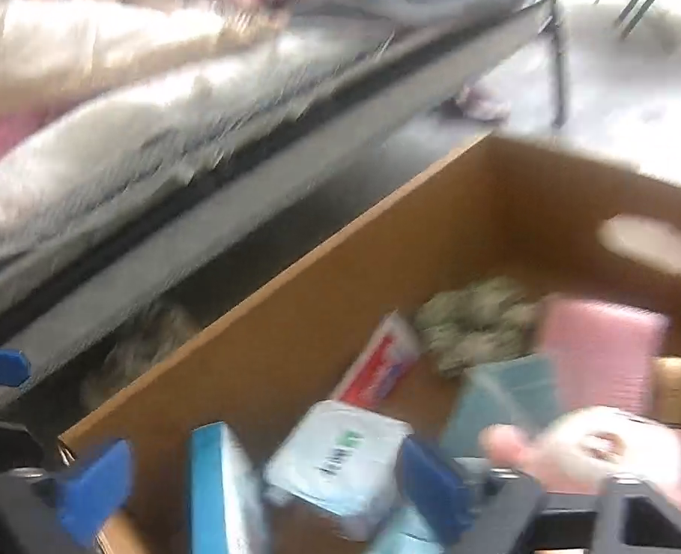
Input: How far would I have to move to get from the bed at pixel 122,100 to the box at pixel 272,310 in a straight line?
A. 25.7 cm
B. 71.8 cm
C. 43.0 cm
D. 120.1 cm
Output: C
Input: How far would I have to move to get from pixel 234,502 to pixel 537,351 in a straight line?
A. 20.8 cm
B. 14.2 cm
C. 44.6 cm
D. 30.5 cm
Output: A
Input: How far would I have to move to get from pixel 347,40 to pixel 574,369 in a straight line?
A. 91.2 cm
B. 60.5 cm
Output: B
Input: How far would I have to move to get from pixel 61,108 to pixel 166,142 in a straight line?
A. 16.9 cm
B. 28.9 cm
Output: A
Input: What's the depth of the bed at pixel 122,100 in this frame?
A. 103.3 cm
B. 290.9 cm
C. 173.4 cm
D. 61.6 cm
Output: D
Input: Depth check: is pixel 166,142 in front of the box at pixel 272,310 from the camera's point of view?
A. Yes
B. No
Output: B
